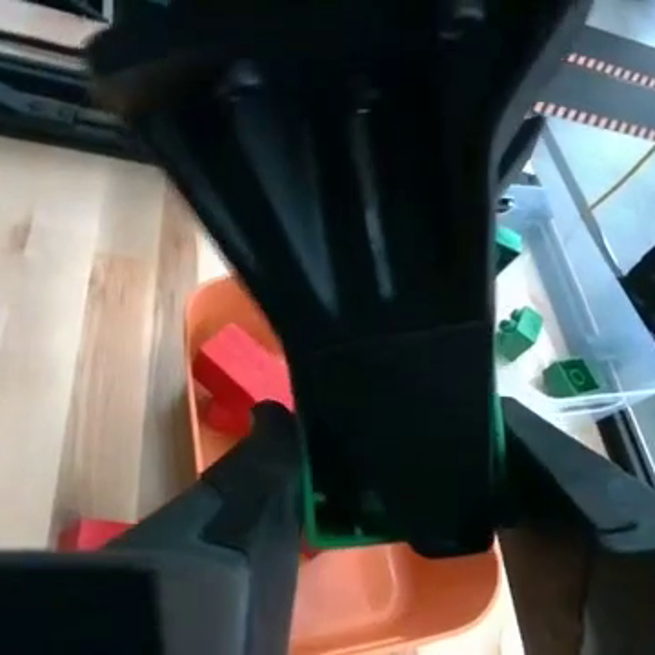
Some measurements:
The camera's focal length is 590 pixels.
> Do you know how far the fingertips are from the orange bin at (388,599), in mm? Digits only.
276
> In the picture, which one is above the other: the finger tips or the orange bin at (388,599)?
the finger tips
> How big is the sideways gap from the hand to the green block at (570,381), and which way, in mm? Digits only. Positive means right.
190
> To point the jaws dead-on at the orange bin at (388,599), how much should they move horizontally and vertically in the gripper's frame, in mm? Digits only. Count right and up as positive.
29, -214
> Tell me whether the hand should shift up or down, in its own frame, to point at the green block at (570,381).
down
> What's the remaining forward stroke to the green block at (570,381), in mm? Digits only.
334
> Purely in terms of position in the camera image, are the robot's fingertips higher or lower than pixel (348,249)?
lower
